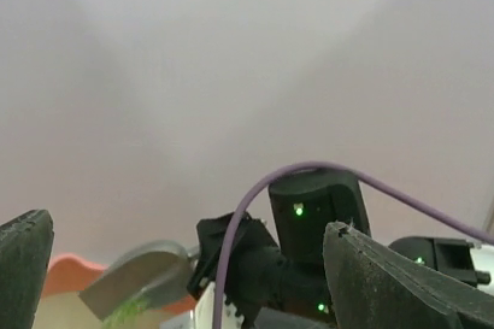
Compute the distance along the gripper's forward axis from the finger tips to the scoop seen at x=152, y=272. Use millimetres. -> 170
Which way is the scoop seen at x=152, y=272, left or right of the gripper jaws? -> left
